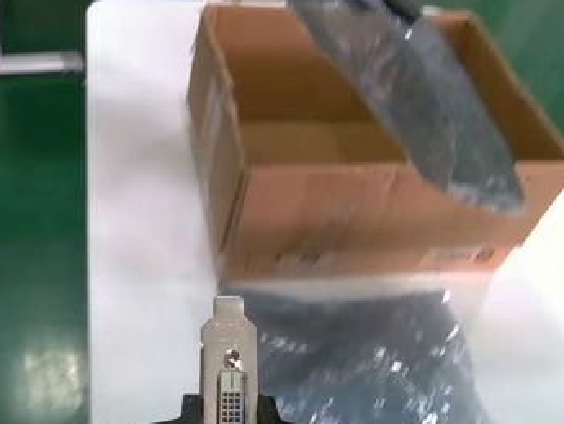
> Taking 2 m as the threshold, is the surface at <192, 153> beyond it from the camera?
No.
